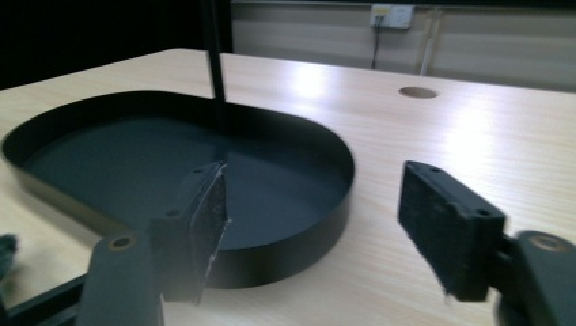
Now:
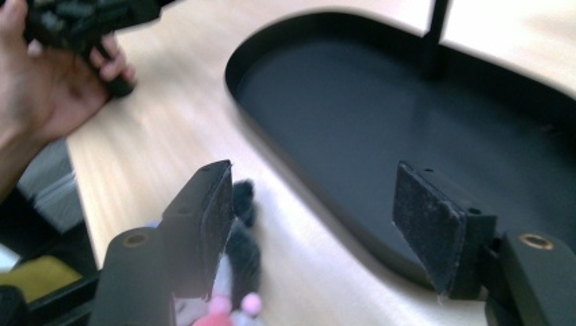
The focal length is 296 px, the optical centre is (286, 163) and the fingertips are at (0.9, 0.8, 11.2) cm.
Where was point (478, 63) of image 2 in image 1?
[254, 111]
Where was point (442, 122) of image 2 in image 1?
[239, 159]
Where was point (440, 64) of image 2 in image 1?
[231, 119]
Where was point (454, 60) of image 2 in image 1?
[238, 114]
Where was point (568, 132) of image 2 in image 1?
[322, 152]
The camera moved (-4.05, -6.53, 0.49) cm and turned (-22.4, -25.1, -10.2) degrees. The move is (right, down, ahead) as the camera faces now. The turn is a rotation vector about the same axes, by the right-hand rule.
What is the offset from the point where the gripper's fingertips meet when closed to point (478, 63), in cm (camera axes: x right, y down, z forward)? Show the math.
Match in image 1: (254, 111)
Lens distortion: small
Corrected for the turn = (254, 111) rotated by (22.4, 25.1, 10.2) degrees = (420, -27)
Parallax in y = -27 - 63 = -90 px
Pixels from centre = -27 - 163 = -190 px
Depth = (focal length * move down - pixels from centre * move ahead) / parallax = (296 * (-6.53) - (-190) * 0.49) / (-90) = (-1932.88 - (-93.1)) / (-90) = -1839.78 / (-90) = 20.4 cm
Right of the camera: about 13.4 cm
Down from the camera: about -7.0 cm
Offset = (right, down, depth) - fingertips = (13.4, -7.0, 20.4) - (0.9, 0.8, 11.2) = (12.5, -7.8, 9.2) cm
Is that point where the fingertips would close? no
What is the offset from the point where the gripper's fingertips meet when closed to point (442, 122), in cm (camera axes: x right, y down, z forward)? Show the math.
Match in image 1: (239, 159)
Lens distortion: small
Corrected for the turn = (239, 159) rotated by (22.4, 25.1, 10.2) degrees = (388, 36)
Parallax in y = 36 - 122 = -86 px
Pixels from centre = 36 - 163 = -127 px
Depth = (focal length * move down - pixels from centre * move ahead) / parallax = (296 * (-6.53) - (-127) * 0.49) / (-86) = (-1932.88 - (-62.23)) / (-86) = -1870.65 / (-86) = 21.8 cm
Right of the camera = (x - centre x) * depth / focal length = (442 - 286) * 21.8 / 296 = 11.5 cm
Down from the camera = (y - centre y) * depth / focal length = (122 - 163) * 21.8 / 296 = -3.0 cm
Offset = (right, down, depth) - fingertips = (11.5, -3.0, 21.8) - (0.9, 0.8, 11.2) = (10.6, -3.8, 10.6) cm
Is that point where the fingertips would close? no
